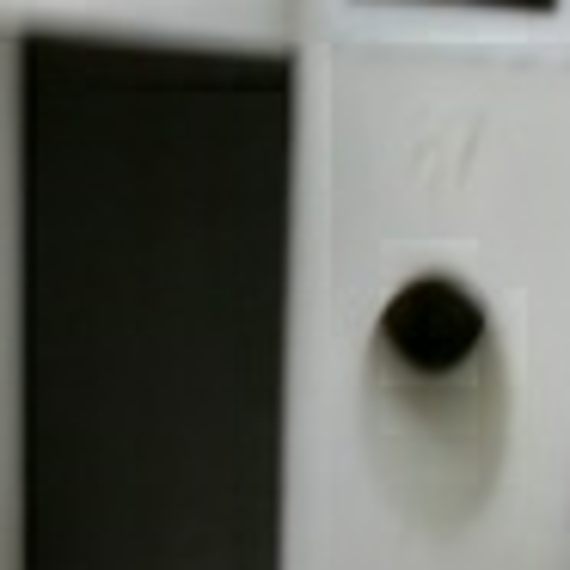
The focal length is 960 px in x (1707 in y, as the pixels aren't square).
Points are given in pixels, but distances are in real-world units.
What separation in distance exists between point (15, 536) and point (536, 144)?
0.261 feet

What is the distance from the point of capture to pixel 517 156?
3.67 inches

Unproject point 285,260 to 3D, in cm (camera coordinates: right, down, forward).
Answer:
(0.0, -0.2, 12.8)

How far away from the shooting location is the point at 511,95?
93 mm

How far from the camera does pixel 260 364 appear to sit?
0.426ft

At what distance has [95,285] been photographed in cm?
13.2

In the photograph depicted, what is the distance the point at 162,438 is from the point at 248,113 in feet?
0.092

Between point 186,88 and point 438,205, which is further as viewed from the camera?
point 186,88

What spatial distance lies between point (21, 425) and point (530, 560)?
0.236 ft

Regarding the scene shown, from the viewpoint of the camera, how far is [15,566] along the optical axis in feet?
0.447

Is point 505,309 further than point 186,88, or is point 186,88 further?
point 186,88

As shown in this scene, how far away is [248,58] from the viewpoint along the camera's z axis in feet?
0.409

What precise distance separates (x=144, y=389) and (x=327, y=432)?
1.60 inches

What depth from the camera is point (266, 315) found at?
0.423 ft

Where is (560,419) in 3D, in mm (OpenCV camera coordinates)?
(28, 8, 95)

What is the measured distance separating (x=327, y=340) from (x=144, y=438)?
4.3 centimetres

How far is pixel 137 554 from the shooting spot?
136 mm

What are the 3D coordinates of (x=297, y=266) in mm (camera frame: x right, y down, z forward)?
(1, -1, 98)

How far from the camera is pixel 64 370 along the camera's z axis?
0.134 metres

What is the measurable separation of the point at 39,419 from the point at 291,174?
40 millimetres

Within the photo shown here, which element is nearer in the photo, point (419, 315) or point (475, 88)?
point (475, 88)
